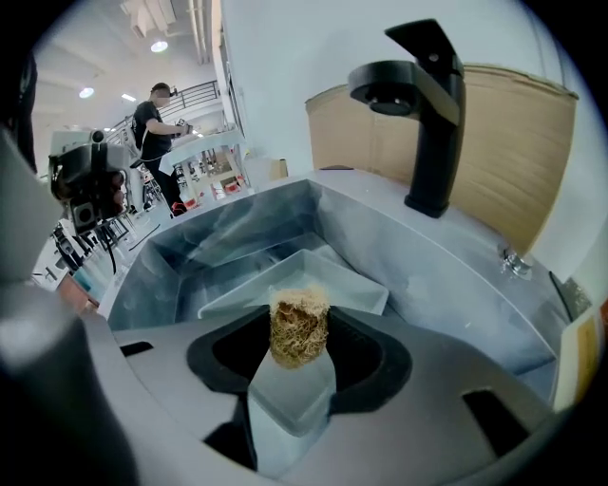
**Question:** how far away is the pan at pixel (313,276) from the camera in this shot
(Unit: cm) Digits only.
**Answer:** 25

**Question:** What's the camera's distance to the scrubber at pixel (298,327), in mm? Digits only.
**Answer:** 81

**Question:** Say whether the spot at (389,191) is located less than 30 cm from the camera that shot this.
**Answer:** Yes.

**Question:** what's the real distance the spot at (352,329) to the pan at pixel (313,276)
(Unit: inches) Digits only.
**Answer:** 8

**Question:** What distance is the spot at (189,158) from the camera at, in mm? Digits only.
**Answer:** 827

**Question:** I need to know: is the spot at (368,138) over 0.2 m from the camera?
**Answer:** Yes.

